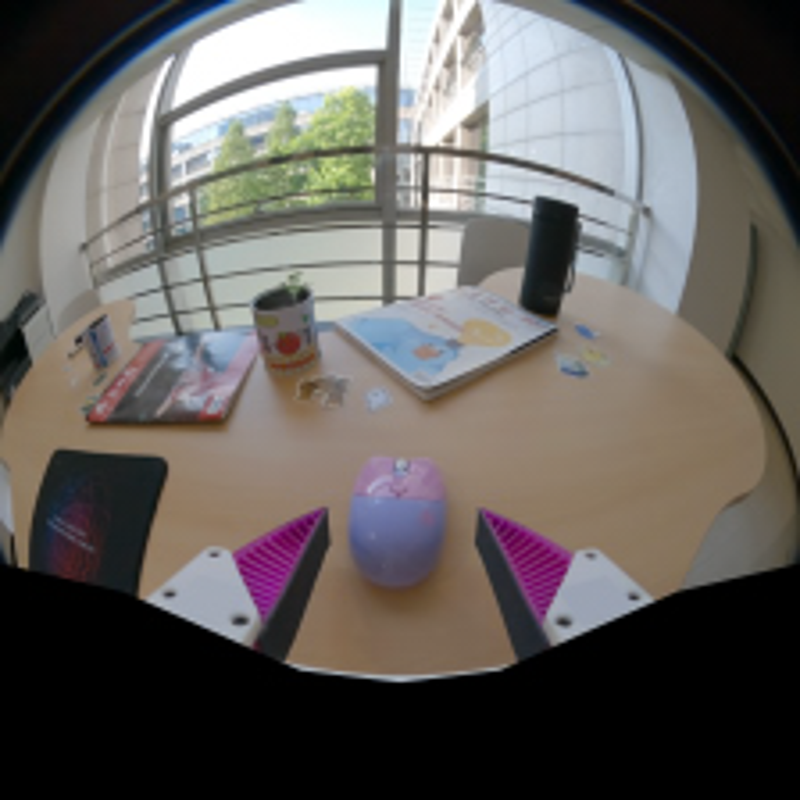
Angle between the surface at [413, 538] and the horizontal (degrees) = 26
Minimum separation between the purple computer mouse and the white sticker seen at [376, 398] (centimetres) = 9.7
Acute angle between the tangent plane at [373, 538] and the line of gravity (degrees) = 60
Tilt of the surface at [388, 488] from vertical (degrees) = 80
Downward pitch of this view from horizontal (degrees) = 41
